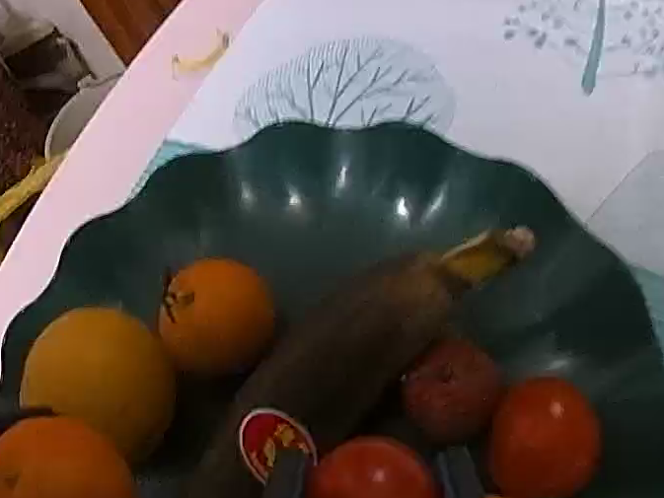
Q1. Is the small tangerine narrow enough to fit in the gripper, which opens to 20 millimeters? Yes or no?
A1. no

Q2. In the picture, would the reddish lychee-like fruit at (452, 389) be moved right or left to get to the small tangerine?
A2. left

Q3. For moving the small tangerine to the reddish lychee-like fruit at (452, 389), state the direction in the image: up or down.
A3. down

